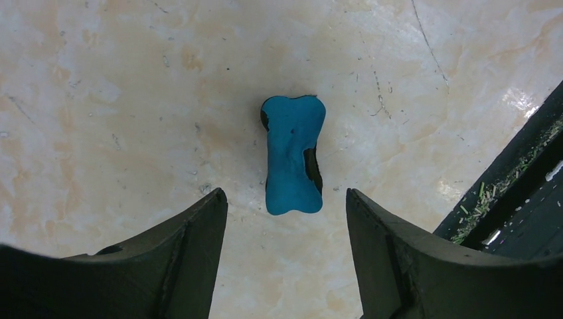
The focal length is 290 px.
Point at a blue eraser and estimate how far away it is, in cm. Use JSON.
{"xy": [292, 116], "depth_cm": 16.3}
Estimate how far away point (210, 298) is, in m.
0.116
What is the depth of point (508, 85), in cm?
18.1
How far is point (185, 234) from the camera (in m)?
0.088
